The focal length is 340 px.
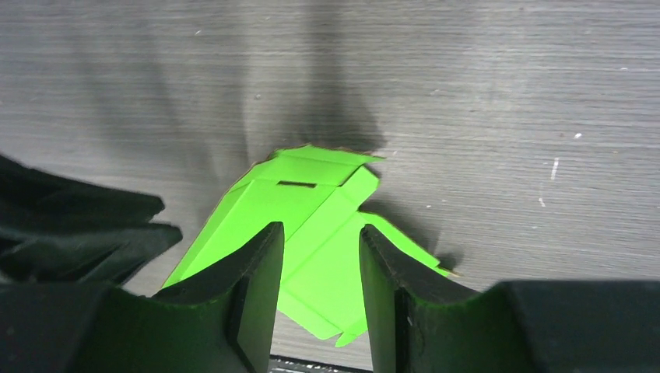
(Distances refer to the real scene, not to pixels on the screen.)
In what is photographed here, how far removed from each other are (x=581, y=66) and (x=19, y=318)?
249 mm

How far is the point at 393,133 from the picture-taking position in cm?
22.9

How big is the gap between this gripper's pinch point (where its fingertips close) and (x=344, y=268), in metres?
0.153

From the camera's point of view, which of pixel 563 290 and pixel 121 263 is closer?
pixel 563 290

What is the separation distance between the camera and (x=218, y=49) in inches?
8.68

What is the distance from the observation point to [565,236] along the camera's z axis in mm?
246

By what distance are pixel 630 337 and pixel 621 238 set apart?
10.97 inches

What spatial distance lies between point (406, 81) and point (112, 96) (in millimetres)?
217

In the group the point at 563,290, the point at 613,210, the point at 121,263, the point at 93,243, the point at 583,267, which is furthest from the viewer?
the point at 583,267

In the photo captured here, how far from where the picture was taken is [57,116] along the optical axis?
0.271m

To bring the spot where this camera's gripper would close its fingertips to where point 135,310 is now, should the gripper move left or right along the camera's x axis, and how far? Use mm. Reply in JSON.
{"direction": "left", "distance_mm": 20}

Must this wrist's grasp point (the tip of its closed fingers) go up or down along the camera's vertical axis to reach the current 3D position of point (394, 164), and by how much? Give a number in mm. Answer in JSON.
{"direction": "up", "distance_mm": 37}

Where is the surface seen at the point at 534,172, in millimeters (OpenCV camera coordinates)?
(141, -12, 226)

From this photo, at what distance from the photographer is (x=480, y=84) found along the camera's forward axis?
203 millimetres

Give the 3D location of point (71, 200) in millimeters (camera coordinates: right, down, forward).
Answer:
(-149, 6, 195)

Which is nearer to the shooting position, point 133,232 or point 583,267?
point 133,232

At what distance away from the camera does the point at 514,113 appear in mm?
208

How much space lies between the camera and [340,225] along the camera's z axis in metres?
0.272

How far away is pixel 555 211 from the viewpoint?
237 mm

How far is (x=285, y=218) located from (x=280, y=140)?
0.059 m

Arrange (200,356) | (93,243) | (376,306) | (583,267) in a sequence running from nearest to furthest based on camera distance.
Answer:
(200,356) → (376,306) → (93,243) → (583,267)

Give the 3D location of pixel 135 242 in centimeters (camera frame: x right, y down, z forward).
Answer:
(-11.5, 3.1, 20.2)

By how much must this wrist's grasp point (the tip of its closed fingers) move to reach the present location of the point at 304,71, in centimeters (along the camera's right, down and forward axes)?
(-1.1, -9.5, 6.9)

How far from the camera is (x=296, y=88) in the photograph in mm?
225

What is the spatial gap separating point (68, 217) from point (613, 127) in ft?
1.037

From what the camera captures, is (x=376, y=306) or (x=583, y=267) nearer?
(x=376, y=306)

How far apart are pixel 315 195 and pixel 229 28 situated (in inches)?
4.93
